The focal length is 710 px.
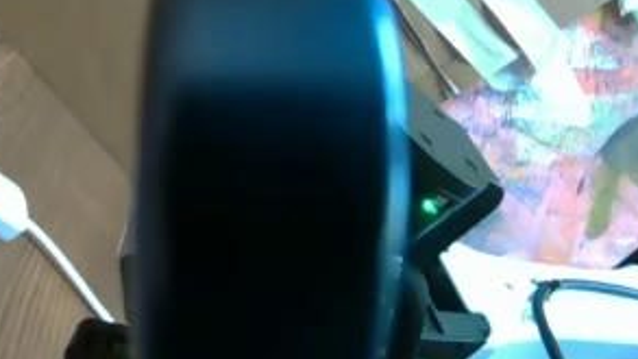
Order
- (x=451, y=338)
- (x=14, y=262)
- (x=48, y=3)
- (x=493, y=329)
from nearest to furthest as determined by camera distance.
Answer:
(x=451, y=338) < (x=493, y=329) < (x=14, y=262) < (x=48, y=3)

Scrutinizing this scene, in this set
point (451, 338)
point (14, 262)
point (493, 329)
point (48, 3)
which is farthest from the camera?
point (48, 3)

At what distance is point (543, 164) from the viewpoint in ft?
3.60

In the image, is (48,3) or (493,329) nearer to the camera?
(493,329)

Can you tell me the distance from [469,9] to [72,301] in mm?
620

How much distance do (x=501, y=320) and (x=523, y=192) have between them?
786mm

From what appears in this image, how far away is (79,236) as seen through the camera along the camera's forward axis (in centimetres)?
78.5

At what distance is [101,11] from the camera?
35.01 inches

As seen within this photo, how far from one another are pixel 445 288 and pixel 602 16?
772mm

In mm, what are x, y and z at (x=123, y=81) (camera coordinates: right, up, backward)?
(-268, 134, -937)

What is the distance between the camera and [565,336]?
1.283 ft

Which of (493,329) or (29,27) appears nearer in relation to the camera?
(493,329)

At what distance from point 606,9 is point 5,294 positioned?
2.707 feet

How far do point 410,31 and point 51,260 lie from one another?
549 millimetres

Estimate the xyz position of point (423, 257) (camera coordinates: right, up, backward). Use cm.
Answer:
(4.0, -3.2, -30.3)

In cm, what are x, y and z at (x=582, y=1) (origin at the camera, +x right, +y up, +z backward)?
(32.9, 23.0, -98.1)

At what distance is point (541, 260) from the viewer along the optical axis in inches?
46.29

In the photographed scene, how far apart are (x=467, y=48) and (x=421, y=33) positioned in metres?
0.07

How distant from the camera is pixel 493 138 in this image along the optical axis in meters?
1.07

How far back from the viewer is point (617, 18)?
3.297ft

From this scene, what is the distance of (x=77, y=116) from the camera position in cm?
95.0

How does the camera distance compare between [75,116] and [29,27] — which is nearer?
[29,27]

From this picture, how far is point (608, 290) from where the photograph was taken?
0.42 meters
